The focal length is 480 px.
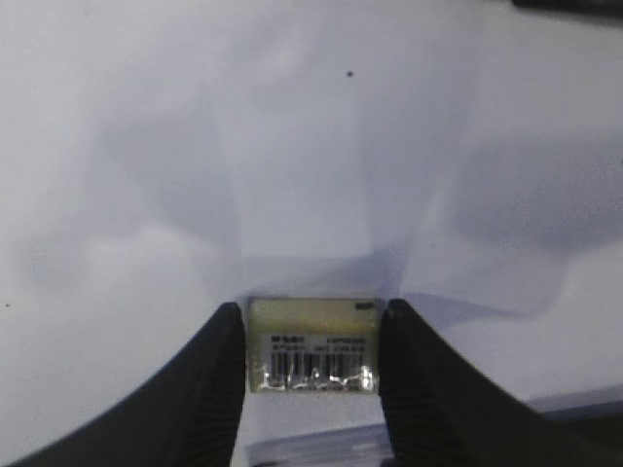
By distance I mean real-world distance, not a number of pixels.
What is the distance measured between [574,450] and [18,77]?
0.13 metres

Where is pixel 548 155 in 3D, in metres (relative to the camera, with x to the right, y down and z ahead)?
(0.054, -0.014, 0.111)

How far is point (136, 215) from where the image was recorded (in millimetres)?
118

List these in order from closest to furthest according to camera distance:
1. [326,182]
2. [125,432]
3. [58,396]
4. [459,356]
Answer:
[125,432] < [459,356] < [326,182] < [58,396]

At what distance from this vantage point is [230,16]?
10.2 centimetres

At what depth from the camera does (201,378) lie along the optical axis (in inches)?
3.22

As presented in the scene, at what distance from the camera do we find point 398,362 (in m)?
0.10

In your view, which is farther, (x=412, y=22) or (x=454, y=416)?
(x=412, y=22)

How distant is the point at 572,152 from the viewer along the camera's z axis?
0.362ft

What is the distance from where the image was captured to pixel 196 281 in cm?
12.4

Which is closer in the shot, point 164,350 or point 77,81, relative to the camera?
point 77,81

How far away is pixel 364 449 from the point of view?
140 millimetres

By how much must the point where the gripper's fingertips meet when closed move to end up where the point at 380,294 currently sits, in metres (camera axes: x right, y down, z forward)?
(0.019, -0.005, 0.003)

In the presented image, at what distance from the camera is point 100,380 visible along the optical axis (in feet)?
0.44

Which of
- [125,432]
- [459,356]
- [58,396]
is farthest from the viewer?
[58,396]

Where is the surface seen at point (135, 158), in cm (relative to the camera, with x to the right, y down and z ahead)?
(-4.2, -1.3, 11.3)

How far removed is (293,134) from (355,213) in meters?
0.02

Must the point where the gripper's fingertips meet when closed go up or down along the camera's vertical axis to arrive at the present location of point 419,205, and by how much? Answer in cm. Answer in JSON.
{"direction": "up", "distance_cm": 2.8}

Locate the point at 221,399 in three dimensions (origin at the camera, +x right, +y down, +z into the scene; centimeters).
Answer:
(-1.8, 3.6, 9.3)

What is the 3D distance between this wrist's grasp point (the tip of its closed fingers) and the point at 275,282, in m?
0.01

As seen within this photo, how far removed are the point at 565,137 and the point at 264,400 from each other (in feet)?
0.34

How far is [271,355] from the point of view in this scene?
11.6 centimetres

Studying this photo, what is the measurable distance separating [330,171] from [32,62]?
0.232 ft

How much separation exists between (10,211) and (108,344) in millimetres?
43

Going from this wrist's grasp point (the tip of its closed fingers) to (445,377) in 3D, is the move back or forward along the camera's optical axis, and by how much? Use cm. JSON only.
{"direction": "back", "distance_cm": 3.9}

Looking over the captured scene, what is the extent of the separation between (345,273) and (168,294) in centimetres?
4.6

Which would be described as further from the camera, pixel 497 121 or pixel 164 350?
pixel 164 350
